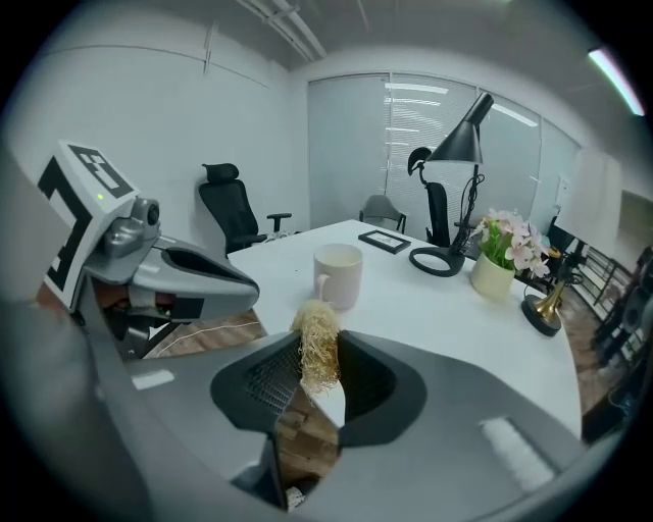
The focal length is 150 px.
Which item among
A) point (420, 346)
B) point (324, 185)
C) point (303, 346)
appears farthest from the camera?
point (324, 185)

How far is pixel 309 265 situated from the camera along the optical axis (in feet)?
1.280

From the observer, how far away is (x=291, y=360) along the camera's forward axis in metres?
0.086

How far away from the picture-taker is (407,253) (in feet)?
1.474

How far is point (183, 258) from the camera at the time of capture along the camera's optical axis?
0.118 metres

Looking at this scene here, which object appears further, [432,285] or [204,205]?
[204,205]

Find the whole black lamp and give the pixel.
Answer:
(463, 138)

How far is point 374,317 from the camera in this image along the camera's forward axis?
0.800 feet

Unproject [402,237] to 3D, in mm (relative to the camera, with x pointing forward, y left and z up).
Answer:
(563, -306, 76)

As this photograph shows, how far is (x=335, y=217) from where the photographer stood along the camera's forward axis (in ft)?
7.338

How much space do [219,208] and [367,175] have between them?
171.2cm

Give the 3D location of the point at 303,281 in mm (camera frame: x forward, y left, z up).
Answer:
(332, 45, -56)

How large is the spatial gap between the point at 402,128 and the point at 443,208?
1470mm

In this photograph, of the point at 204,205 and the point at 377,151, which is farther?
the point at 377,151

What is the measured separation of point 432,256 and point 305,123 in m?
2.346

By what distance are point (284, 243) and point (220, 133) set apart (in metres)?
1.372

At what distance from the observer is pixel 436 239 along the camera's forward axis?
0.935 meters

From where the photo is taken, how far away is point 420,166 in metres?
0.812
